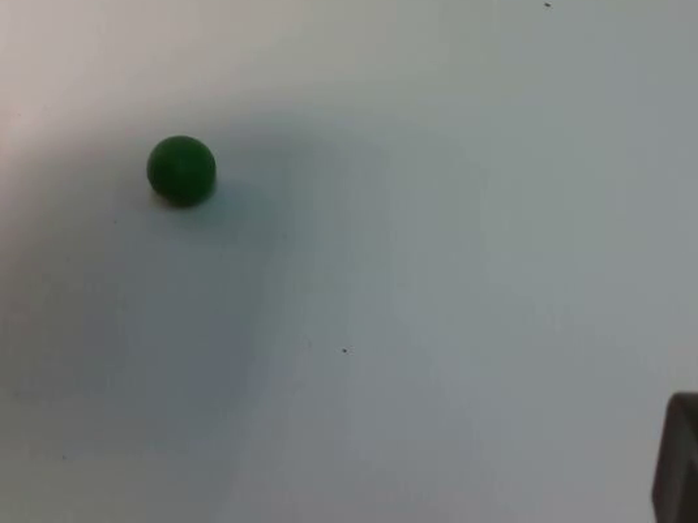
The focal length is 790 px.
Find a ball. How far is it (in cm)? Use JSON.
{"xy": [180, 171], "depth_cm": 50.2}
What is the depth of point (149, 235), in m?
0.51
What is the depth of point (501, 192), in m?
0.52
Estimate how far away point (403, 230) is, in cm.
50.0
